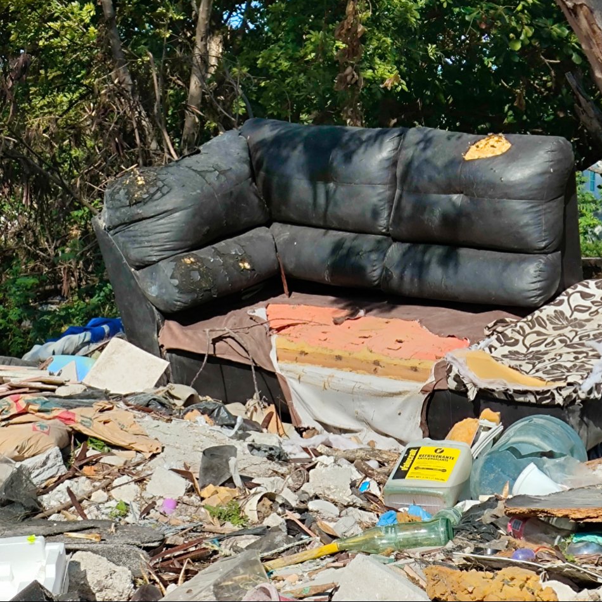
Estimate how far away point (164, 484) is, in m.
4.711
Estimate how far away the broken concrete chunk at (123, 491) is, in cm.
467.2
